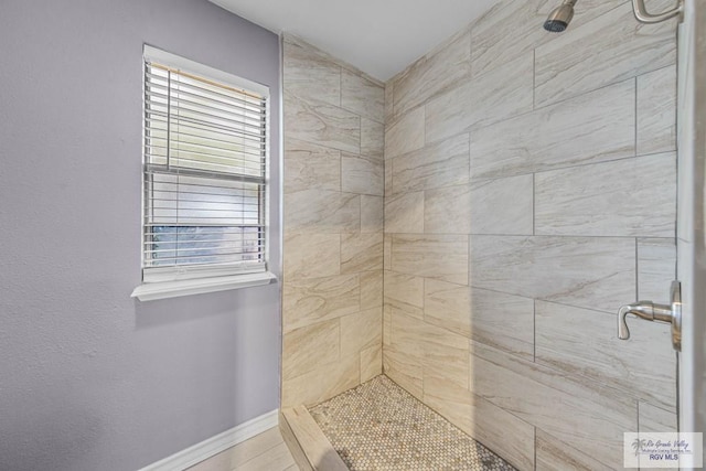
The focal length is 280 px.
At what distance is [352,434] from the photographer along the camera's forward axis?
1.45 m

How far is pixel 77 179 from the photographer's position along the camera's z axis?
1073 millimetres

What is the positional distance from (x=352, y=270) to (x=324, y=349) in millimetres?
517

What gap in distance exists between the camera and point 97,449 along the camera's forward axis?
113cm

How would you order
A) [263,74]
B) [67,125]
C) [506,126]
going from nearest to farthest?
[67,125], [506,126], [263,74]

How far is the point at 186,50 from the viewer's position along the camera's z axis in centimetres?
131

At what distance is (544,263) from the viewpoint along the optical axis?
45.9 inches

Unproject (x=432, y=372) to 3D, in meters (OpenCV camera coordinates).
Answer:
(0.47, 0.81, 1.65)

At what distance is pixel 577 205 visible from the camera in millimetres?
1076

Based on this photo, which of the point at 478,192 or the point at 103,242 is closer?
the point at 103,242

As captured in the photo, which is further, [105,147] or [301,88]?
[301,88]

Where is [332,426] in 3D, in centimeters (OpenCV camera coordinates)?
(-11, 103, 151)

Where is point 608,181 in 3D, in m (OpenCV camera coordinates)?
(0.92, -0.20, 1.00)

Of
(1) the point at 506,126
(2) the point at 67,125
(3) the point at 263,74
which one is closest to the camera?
(2) the point at 67,125

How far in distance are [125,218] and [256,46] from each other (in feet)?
3.61

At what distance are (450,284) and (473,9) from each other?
4.60ft

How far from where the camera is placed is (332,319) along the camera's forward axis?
1766 millimetres

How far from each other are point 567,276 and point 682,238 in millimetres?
557

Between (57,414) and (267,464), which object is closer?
(57,414)

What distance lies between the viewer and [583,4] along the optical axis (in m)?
1.06

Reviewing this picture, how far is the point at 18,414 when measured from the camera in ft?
3.26

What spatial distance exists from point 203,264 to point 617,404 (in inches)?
70.5

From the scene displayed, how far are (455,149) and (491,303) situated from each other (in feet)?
2.71
